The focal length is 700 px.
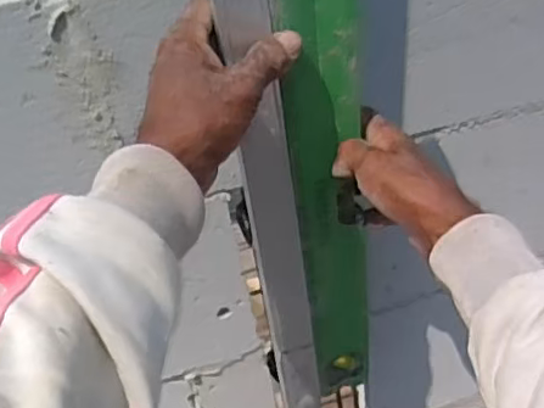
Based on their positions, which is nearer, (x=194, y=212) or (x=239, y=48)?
(x=194, y=212)

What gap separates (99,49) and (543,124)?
0.435 meters

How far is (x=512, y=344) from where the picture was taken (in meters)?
0.362

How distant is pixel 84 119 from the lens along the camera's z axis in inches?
21.73

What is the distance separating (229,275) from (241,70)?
0.310m

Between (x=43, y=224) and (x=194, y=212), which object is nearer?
(x=43, y=224)

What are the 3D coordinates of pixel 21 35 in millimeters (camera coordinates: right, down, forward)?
(-178, -120, 508)

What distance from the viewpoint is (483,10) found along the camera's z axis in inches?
23.83

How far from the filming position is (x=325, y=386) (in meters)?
0.719

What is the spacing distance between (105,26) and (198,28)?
0.121 m

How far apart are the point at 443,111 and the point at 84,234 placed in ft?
1.403

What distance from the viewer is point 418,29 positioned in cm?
59.7

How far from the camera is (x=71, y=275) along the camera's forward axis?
0.304 m

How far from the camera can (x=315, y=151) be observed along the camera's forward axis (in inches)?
20.38

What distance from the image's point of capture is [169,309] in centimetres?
32.8

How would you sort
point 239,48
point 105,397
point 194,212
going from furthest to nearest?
1. point 239,48
2. point 194,212
3. point 105,397

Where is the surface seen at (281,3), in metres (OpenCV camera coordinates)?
(0.007, -0.127, 0.437)

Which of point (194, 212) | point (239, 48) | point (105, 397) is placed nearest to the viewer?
point (105, 397)

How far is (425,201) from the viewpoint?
450 millimetres

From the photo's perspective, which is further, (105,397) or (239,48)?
(239,48)

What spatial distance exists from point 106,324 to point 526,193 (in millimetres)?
539

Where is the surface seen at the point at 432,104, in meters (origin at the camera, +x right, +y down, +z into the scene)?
(0.151, -0.094, 0.642)

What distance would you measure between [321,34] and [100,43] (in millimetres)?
172
